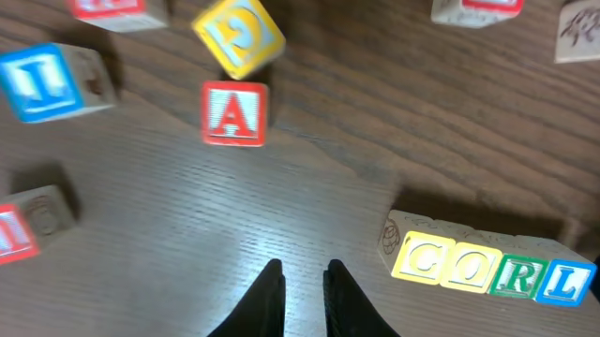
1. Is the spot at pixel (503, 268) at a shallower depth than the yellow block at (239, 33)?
nope
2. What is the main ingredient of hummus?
Chickpeas
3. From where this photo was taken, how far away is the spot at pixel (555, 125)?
187mm
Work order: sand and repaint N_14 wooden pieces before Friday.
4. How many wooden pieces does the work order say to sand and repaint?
The work order says to sand and repaint N_14 wooden pieces.
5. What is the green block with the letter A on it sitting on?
The block with the letter A is red, not green, and it sits on a dark wood-grain surface.
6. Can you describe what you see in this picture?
I see wooden letter blocks with colored faces on a dark wood-grain surface, four of them lined up in a row at the right, with black gripper tips at the bottom edge.
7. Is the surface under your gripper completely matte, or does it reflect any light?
It reflects some light, with a pale sheen and bright spots toward the left.
